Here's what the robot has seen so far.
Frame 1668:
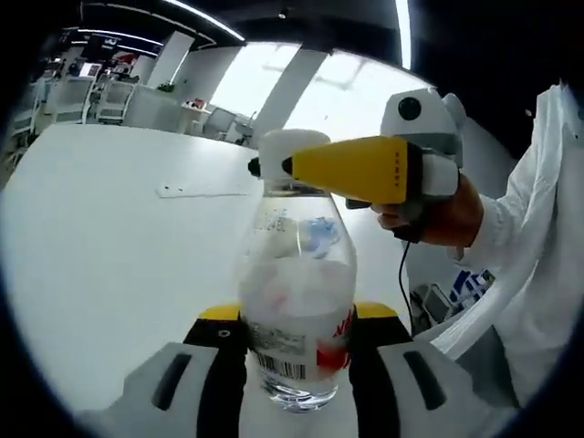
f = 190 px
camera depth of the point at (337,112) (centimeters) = 243
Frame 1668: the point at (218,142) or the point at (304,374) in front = point at (304,374)
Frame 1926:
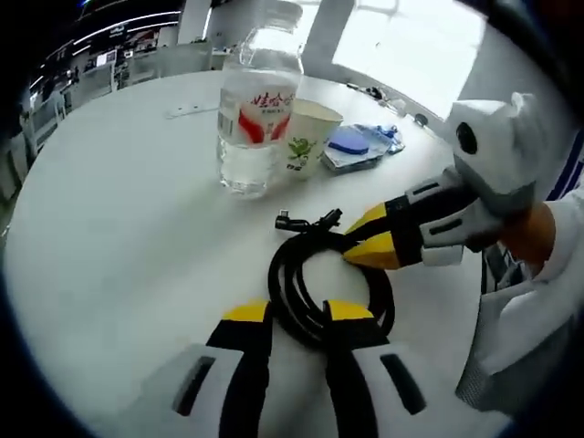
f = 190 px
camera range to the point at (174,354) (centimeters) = 8
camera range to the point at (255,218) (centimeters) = 17
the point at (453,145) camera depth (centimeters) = 151
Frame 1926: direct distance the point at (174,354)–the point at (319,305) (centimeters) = 11
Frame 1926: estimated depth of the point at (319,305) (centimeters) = 13
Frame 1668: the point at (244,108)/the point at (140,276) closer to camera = point at (140,276)
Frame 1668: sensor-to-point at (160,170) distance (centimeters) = 39
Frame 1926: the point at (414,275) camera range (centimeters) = 18
